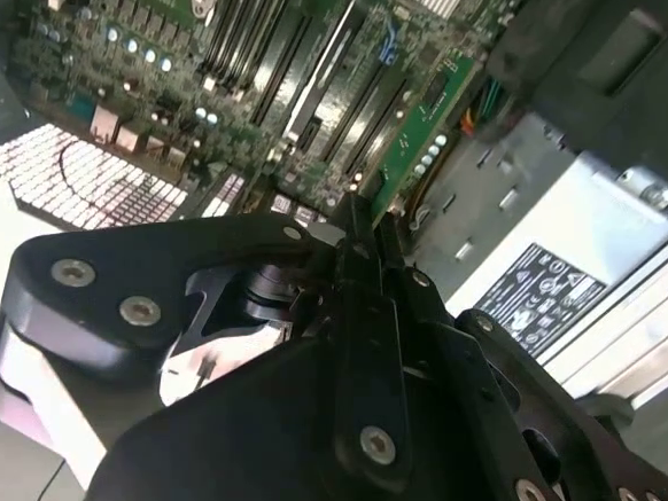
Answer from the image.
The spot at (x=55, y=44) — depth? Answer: Measured from the camera, the spot at (x=55, y=44) is 33.3 cm away.
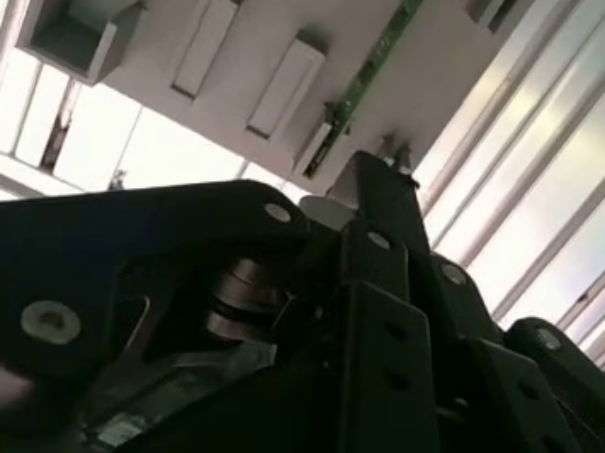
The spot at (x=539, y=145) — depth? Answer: Measured from the camera, the spot at (x=539, y=145) is 35.5 cm away.
